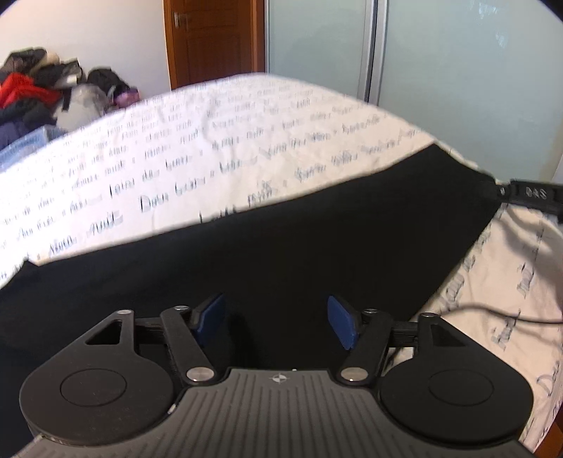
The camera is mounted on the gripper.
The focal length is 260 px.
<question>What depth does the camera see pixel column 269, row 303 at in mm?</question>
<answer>165 millimetres</answer>
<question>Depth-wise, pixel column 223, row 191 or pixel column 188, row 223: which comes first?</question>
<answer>pixel column 188, row 223</answer>
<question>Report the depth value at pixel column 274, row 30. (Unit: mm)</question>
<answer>1137 millimetres</answer>
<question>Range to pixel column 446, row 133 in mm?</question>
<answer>665 millimetres</answer>
